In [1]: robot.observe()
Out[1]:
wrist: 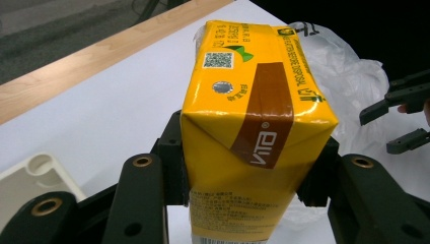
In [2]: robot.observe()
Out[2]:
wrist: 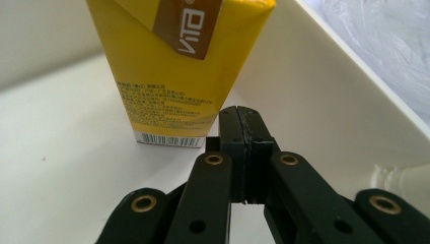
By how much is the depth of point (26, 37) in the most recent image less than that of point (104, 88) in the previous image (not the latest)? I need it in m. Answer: 0.187 m
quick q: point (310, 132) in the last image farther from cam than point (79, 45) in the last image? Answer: no
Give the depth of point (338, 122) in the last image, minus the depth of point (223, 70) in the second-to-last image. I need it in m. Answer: 0.029 m
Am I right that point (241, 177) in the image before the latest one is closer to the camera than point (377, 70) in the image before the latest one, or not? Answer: yes
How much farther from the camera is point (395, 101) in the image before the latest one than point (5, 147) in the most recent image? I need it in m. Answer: 0.184 m
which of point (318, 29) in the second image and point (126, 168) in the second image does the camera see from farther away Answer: point (126, 168) in the second image
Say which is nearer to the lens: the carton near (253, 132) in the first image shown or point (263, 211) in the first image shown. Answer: the carton near (253, 132) in the first image shown
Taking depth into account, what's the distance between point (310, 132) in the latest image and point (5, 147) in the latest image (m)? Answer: ~0.173 m
